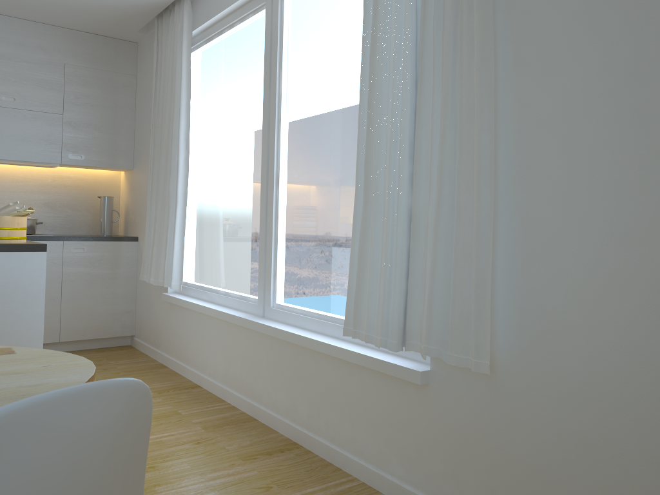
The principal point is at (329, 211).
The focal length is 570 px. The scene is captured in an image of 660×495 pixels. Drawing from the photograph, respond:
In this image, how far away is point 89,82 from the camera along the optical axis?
4.92 metres

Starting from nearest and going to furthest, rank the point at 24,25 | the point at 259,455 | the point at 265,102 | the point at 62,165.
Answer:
1. the point at 259,455
2. the point at 265,102
3. the point at 24,25
4. the point at 62,165

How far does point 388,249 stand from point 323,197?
817mm

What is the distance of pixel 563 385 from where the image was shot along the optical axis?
1693 millimetres

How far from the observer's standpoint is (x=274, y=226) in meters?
3.23

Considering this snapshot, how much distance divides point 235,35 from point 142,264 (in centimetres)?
199

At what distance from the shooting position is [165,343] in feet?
14.2

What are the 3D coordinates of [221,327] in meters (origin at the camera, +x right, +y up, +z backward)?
(-0.68, -0.73, -3.57)

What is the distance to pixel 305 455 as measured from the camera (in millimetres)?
2668

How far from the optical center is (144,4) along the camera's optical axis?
4259mm

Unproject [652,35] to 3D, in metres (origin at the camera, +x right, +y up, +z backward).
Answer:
(0.86, 0.47, -1.52)

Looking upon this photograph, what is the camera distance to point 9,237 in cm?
290

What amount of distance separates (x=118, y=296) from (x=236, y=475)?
2.82 metres

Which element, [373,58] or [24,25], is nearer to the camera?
[373,58]

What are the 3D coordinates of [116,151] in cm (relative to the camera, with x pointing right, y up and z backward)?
(-189, 53, -505)

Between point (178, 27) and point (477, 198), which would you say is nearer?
point (477, 198)

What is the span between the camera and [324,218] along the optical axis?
287 centimetres

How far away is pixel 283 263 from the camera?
3172 mm

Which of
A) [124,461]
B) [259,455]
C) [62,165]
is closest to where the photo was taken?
[124,461]

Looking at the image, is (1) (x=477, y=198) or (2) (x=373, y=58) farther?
(2) (x=373, y=58)

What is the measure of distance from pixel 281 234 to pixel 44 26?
3.07 metres

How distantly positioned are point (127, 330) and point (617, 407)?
13.8 ft

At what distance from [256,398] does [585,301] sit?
6.79 feet
